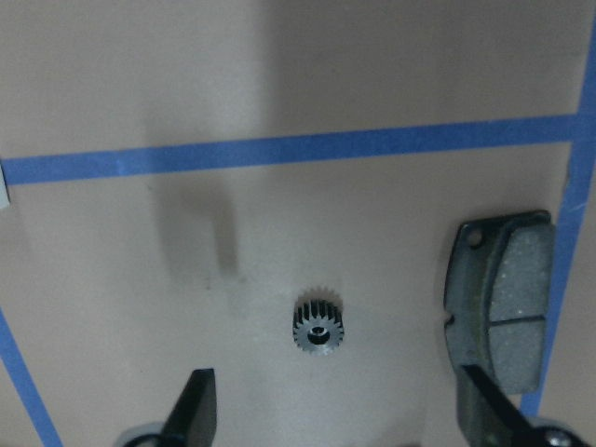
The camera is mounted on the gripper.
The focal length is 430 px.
Camera distance of the gear @ [317, 324] in inches?
=> 7.0 inches
Camera distance of the spot at pixel [130, 35] in inches?
=> 5.5 inches
Camera distance of the spot at pixel [206, 89] in inches?
=> 5.9 inches
Camera distance of the spot at pixel [417, 259] in inches?
=> 7.1 inches
Camera distance of the spot at pixel [245, 159] in inches?
=> 6.3 inches
